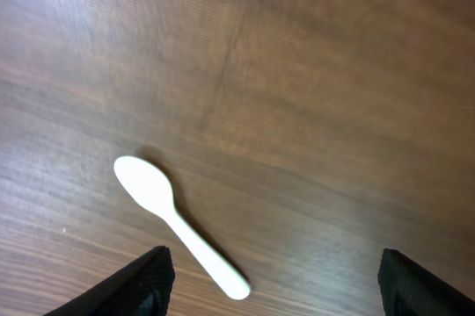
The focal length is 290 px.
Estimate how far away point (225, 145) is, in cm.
21.9
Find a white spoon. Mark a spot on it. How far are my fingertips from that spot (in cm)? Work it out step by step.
Where the fingertips would meet: at (274, 261), depth ≈ 9.5 cm
White spoon: at (143, 180), depth ≈ 22.1 cm
Ahead = object depth - fingertip depth = 22.1 - 9.5 = 12.6 cm
Right of the fingertips ≈ -10.2 cm
Down from the fingertips ≈ -1.7 cm
Straight-line distance = √(ahead² + right² + down²) = √(12.6² + (-10.2)² + (-1.7)²) = 16.3 cm
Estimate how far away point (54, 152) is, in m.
0.22
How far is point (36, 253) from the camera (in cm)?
25.0
